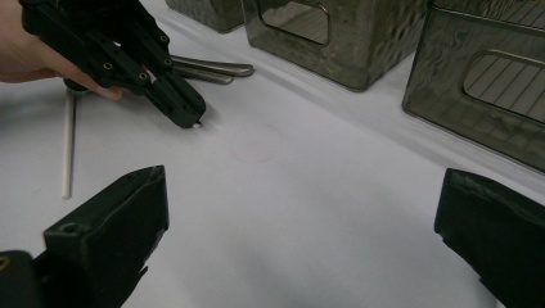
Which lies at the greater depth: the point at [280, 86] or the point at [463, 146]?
point at [280, 86]
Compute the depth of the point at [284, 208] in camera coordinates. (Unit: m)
0.168
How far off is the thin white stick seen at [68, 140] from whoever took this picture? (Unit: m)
0.238
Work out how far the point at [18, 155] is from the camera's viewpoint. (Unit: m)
0.233
